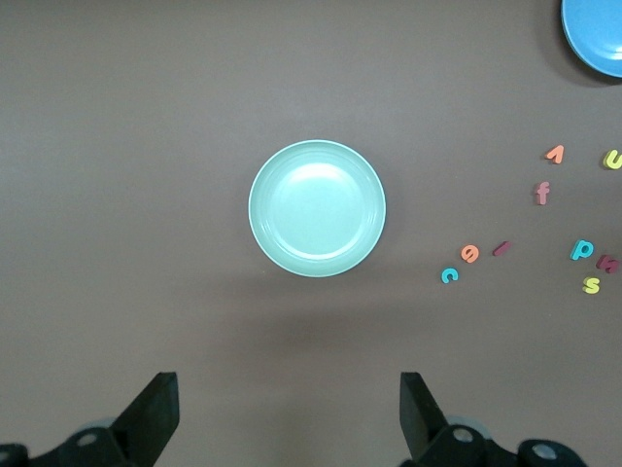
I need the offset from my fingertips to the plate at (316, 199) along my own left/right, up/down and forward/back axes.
0.013 m right, 0.083 m up and 0.402 m forward
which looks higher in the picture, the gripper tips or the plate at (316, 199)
the plate at (316, 199)
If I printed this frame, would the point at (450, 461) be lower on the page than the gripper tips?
yes
